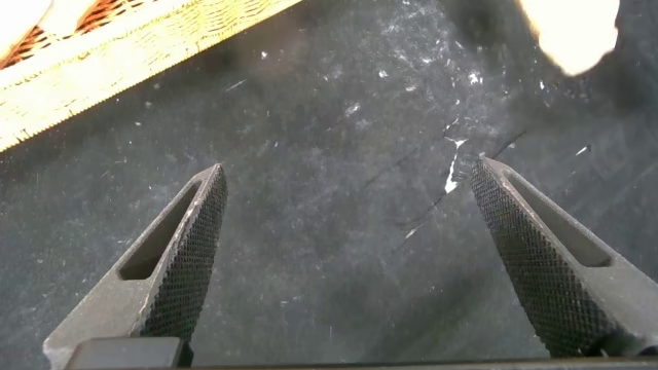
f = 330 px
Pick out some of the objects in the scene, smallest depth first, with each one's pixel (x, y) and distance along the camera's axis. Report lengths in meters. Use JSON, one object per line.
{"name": "yellow wicker basket", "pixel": [47, 80], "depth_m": 0.204}
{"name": "white object", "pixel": [575, 35], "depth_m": 0.350}

